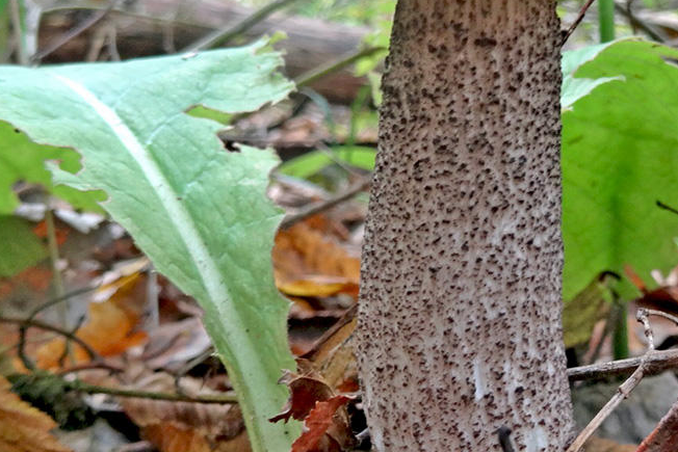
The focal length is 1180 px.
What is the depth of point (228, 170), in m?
0.29
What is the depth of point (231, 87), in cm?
30.5
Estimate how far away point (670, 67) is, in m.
0.29
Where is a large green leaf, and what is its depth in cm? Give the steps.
Position in the image: (641, 157)
Edge pixels: (622, 275), (658, 46)
Apparent span = sqrt((658 - 622)**2 + (275 - 46)**2) = 232 px
True span ~ 6.0 cm
Distance from the camera = focal length * true span / apparent span = 1180 * 6.0 / 232 = 30.5 cm
